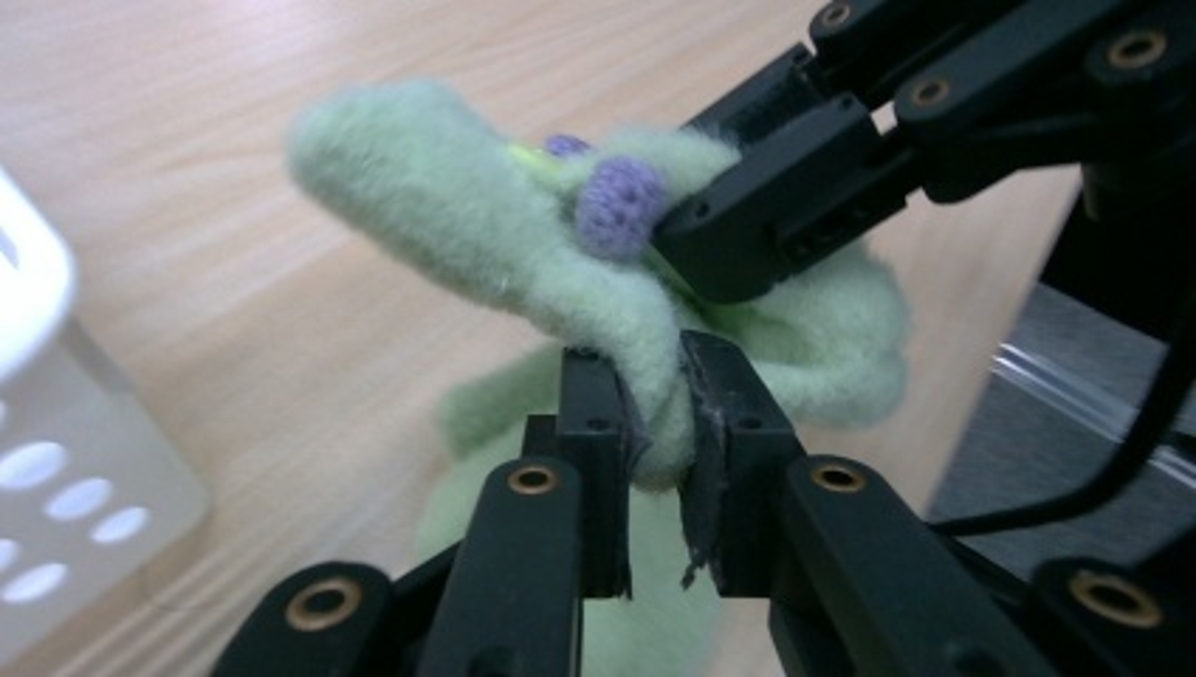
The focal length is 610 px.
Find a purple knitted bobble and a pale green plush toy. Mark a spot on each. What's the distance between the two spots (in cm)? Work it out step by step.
Purple knitted bobble: pixel (624, 198), depth ≈ 9.5 cm
Pale green plush toy: pixel (545, 275), depth ≈ 9.9 cm
Offset across the image ≈ 1.7 cm
Depth offset = 9.9 - 9.5 = 0.4 cm
Total distance = sqrt(offset across the image^2 + depth offset^2) = sqrt(1.7^2 + 0.4^2) = 1.7 cm
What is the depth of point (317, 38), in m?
0.276
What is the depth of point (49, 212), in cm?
19.4
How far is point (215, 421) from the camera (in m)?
0.158
